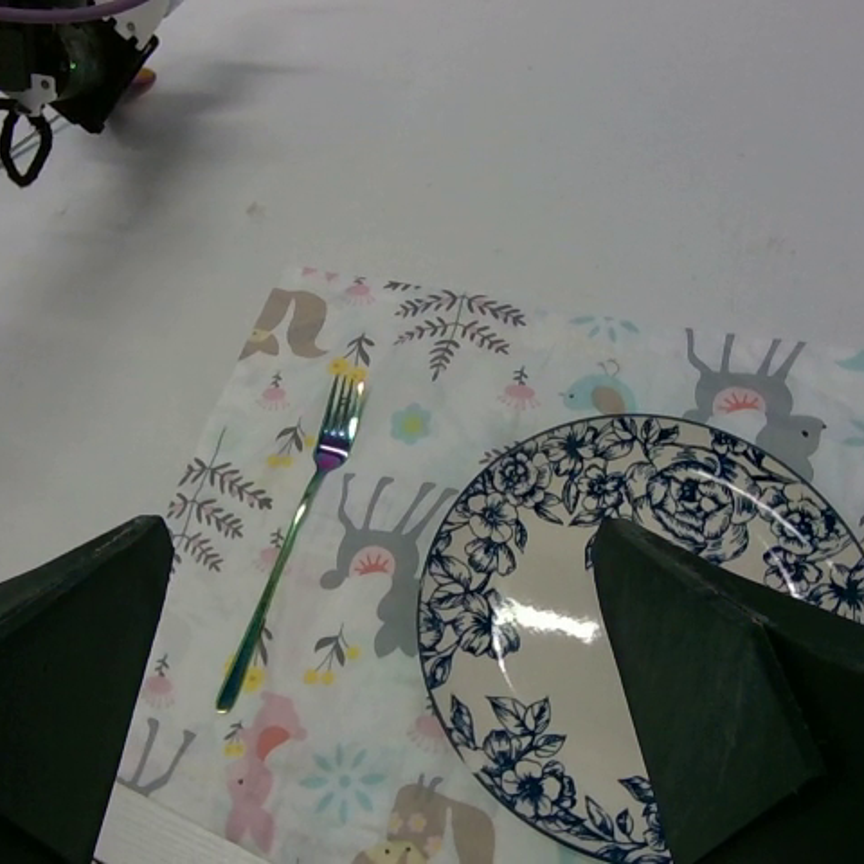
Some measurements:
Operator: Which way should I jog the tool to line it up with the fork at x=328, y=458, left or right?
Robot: left
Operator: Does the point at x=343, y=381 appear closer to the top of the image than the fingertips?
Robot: Yes.
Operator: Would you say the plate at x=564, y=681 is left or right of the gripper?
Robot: right
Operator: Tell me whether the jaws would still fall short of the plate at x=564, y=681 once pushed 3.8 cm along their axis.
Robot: Yes.
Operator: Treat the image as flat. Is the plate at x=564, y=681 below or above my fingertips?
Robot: Below.
